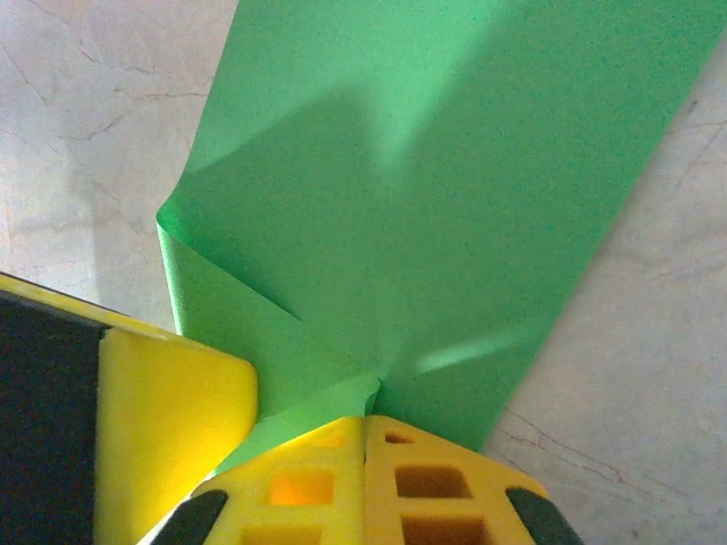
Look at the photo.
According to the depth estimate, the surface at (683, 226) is 0.068 metres from the camera.
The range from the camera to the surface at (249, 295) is 0.106 metres.
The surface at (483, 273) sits 0.082 metres from the camera.
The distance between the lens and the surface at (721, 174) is 0.066 metres.
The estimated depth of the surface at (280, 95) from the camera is 0.104 metres.
